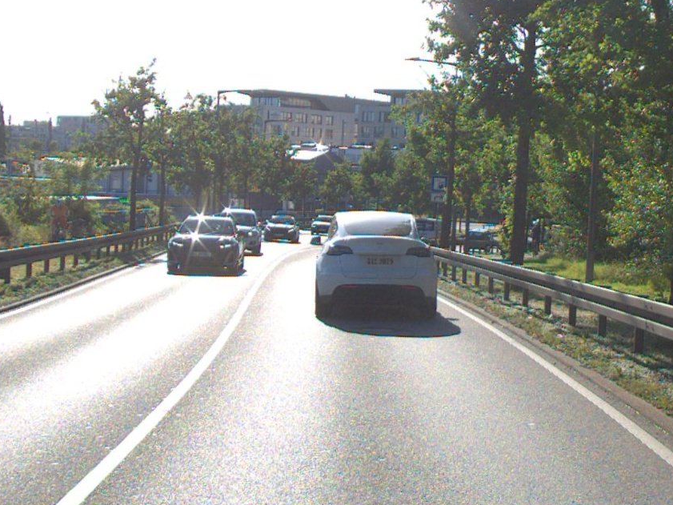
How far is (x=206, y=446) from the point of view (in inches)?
345

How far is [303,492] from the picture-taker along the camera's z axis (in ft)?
24.1

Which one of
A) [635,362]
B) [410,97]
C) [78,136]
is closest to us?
[635,362]

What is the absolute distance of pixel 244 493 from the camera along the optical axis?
7288mm

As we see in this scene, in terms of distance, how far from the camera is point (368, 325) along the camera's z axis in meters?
18.6

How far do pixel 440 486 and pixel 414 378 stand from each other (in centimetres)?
515

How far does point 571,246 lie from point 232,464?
134 ft

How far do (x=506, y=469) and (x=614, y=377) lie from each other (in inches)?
180

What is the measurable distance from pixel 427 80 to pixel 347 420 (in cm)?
2968

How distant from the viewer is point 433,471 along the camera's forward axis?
7.90 metres

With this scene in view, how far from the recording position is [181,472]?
316 inches

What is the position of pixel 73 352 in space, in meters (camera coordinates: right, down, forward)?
(-2.94, 1.06, 14.84)

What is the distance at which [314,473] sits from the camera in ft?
26.0

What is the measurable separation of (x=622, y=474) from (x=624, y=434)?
4.82 ft

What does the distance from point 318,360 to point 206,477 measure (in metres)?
6.16

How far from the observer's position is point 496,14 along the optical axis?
26.0m

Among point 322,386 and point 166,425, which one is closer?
point 166,425

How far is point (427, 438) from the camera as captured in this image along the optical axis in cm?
912

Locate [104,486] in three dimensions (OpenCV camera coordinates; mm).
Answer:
(-1309, 1268, 7511)

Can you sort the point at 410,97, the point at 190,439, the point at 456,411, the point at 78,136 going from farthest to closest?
the point at 78,136 → the point at 410,97 → the point at 456,411 → the point at 190,439

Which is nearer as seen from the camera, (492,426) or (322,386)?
(492,426)

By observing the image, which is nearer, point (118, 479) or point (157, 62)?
point (118, 479)

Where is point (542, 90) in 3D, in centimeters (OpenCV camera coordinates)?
(475, -355, 2939)
